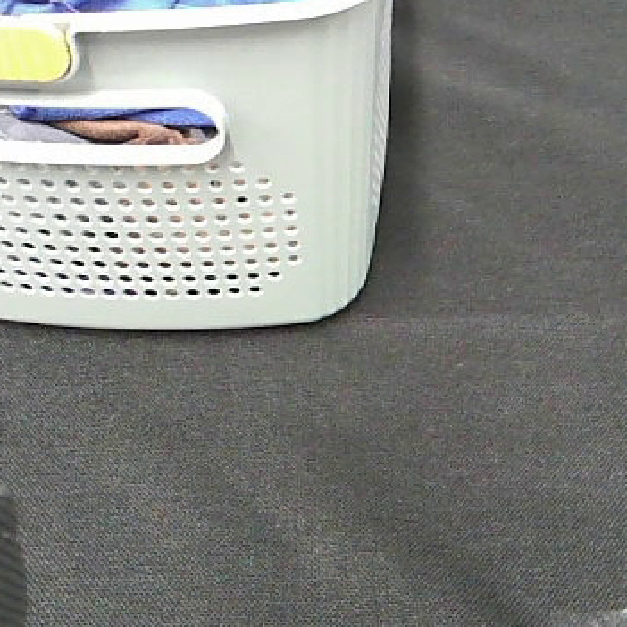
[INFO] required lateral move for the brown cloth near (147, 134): left
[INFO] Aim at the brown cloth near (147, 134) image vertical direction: up
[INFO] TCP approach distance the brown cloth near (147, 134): 27 centimeters
